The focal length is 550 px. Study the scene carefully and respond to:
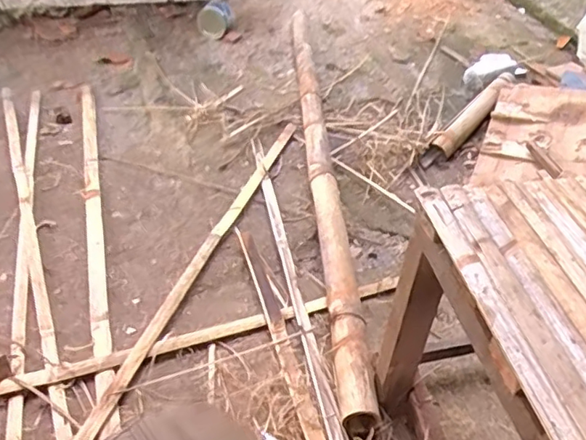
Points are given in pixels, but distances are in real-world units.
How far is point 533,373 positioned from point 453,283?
15.1 centimetres

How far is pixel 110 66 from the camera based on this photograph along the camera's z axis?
75.15 inches

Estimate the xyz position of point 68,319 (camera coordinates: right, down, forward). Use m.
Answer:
(-0.427, 0.191, 1.087)

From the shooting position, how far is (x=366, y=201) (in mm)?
1384

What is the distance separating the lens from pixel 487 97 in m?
1.667

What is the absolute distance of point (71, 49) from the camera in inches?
75.78

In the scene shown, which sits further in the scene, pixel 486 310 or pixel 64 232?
pixel 64 232

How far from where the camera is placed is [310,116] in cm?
152.2

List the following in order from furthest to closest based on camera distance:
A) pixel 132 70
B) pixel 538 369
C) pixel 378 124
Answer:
pixel 132 70 → pixel 378 124 → pixel 538 369

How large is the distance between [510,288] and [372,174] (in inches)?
34.88

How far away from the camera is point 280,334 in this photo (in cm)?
102.4

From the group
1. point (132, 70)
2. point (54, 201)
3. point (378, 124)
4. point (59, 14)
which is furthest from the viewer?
point (59, 14)

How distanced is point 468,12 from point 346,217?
1.491 meters

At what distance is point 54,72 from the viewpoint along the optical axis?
1.904 meters

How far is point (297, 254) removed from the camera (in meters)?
1.246

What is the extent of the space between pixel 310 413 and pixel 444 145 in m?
0.870

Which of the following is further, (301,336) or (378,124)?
(378,124)

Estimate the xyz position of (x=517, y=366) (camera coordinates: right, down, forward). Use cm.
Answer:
(20.8, 13.6, 49.7)

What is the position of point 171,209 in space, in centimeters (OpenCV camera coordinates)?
(-28.8, -2.4, 133.8)

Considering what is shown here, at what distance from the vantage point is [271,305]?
3.592 ft

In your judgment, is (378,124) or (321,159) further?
(378,124)

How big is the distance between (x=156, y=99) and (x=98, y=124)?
0.249 metres

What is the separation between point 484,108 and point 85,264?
1.182 metres
